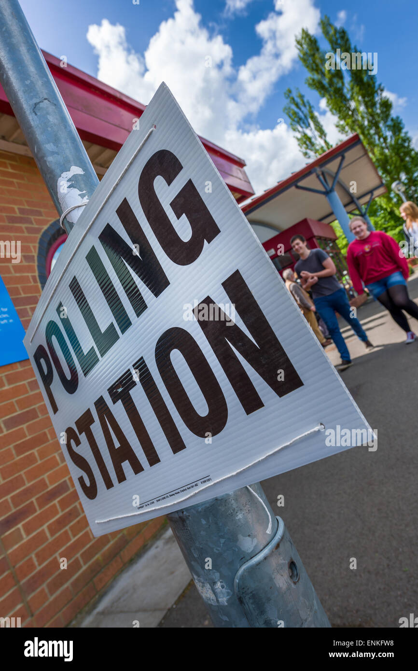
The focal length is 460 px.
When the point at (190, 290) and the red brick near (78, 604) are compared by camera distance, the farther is the red brick near (78, 604).
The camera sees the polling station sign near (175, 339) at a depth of 0.560 m.
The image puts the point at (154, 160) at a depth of 0.548 m.
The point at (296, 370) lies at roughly 0.499 m from the camera.
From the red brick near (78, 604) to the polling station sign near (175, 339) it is 1.135 m.
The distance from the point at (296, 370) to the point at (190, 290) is 0.154 m.
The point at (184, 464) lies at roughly 0.567 m from the camera.
